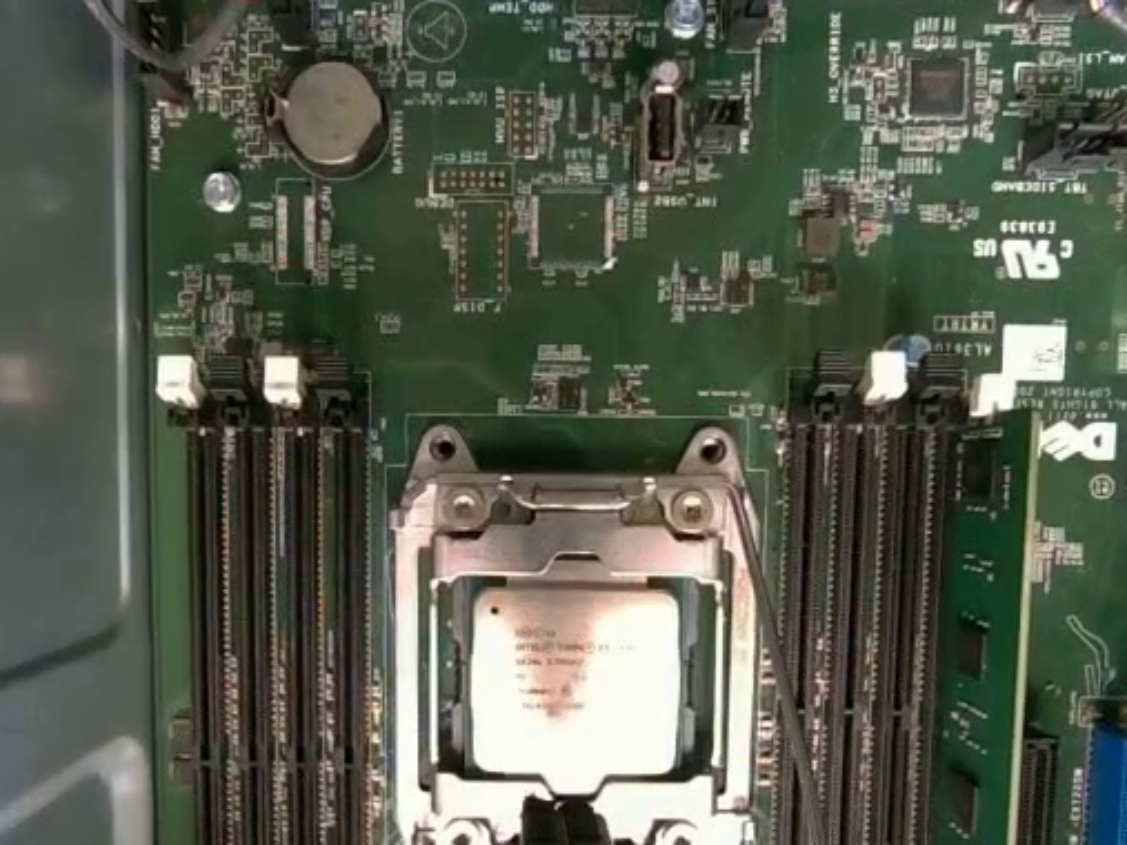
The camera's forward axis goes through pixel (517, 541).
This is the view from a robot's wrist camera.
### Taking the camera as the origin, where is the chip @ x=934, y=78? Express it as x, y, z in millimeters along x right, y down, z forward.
86, -95, 180

